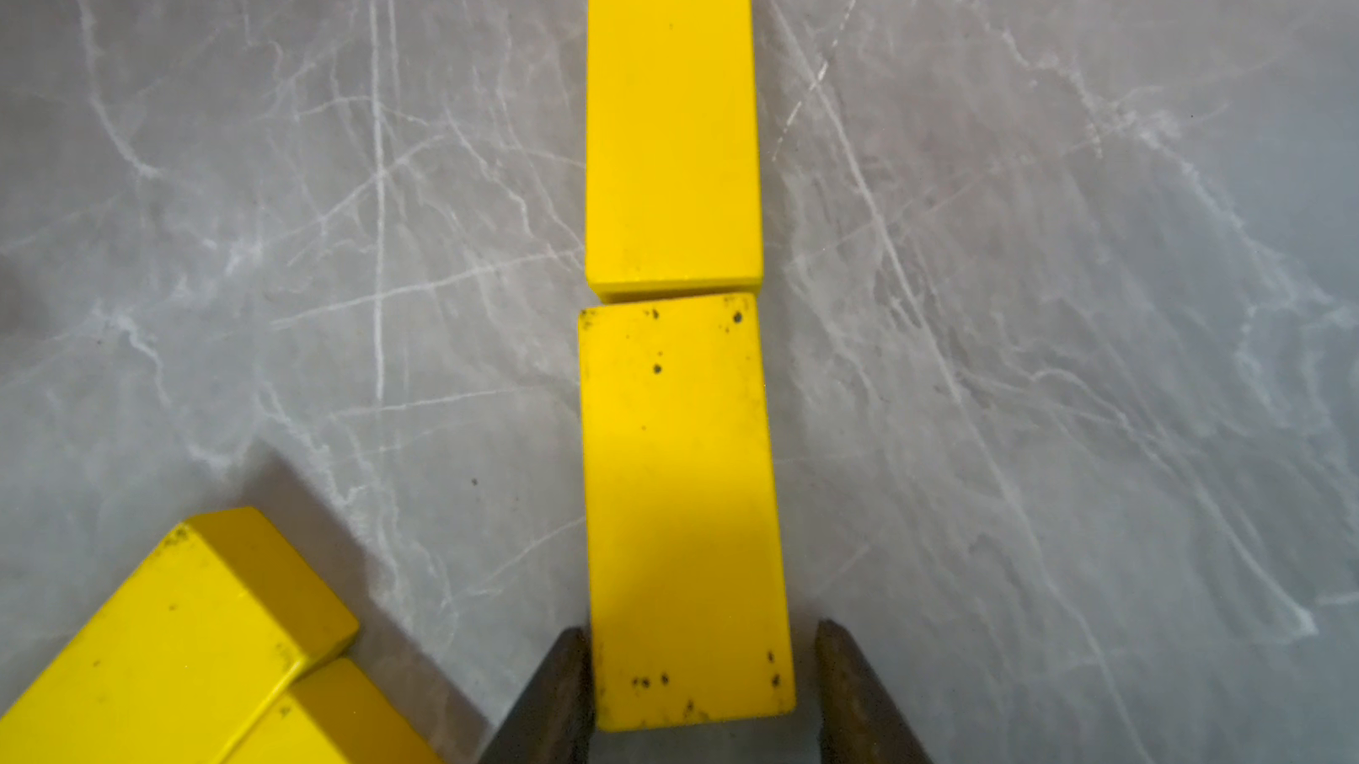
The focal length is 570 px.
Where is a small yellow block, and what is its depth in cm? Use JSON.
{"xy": [675, 189], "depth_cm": 9.9}
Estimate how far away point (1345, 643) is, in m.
0.099
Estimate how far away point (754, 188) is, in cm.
9.9
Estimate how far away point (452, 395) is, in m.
0.109
